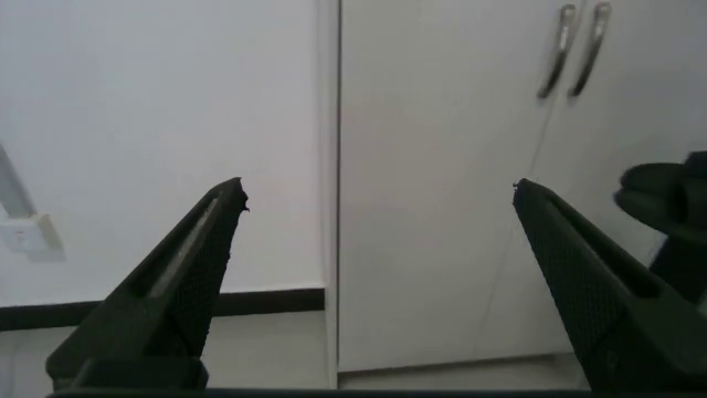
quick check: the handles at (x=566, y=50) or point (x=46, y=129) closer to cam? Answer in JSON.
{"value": "handles at (x=566, y=50)"}
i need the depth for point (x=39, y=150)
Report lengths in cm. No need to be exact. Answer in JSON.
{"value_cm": 57}
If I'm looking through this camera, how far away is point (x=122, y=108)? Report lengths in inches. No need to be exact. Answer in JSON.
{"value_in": 22}
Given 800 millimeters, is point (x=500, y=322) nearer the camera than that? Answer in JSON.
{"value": true}
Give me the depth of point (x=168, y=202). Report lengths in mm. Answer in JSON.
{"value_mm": 645}
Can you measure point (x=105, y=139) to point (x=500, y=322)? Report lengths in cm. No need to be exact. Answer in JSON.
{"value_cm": 71}
